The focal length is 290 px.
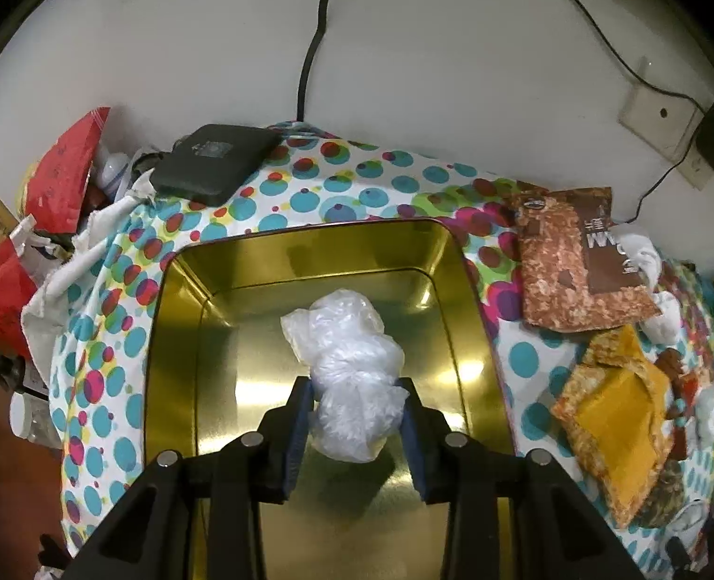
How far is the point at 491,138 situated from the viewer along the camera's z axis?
23.0cm

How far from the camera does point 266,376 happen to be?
15.4 cm

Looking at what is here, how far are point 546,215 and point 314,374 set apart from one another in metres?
0.19

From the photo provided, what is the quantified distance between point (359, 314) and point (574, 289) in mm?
155

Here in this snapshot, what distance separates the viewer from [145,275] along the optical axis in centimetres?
18.9

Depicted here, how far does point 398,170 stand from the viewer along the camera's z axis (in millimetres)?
249

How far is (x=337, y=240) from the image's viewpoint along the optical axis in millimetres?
153

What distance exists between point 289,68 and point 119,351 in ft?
0.94

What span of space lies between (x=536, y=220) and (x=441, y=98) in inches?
5.38

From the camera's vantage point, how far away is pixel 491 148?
9.44 inches

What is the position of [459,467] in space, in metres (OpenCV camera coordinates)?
(0.027, 0.046, 0.061)

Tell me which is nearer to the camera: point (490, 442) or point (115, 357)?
point (490, 442)

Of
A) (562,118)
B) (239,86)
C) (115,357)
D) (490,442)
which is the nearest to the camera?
(490,442)

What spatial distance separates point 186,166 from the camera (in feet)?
0.74

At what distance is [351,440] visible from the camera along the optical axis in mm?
102

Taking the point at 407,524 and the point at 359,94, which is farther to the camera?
the point at 359,94

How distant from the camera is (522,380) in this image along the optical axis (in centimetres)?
15.6

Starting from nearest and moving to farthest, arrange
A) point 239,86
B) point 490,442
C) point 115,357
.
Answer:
point 490,442, point 115,357, point 239,86

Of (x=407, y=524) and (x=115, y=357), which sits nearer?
(x=407, y=524)

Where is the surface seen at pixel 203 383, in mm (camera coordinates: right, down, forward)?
(-91, 55, 148)

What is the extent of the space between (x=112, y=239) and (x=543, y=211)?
0.38 meters

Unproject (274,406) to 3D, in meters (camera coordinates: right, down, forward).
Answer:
(-0.046, 0.064, 0.146)

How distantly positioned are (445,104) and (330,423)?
26.5 cm
